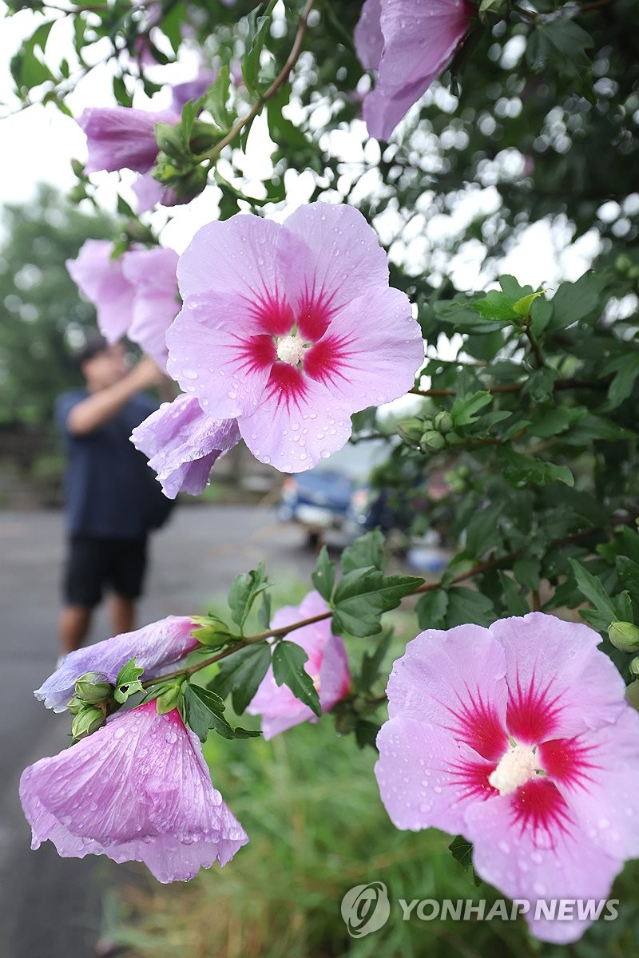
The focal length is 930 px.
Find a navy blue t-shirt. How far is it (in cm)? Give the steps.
Position in the image: (109, 473)
Edges: (85, 389), (119, 536)
Size in the image = √((119 - 85)² + (536 - 389)²) = 151 px
Physical size ≈ 70.2 cm
Distance = focal length · physical size / size in the image = 930 · 70.2 / 151 = 432.4 cm
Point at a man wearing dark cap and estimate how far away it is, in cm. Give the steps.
Position in the image: (107, 488)
Edges: (78, 646), (116, 344)
Size in the image = √((116 - 78)² + (646 - 344)²) = 304 px
Physical size ≈ 140.6 cm
Distance = focal length · physical size / size in the image = 930 · 140.6 / 304 = 430.1 cm
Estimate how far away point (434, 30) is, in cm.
123.5
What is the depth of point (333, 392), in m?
1.13
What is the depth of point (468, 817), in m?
0.99
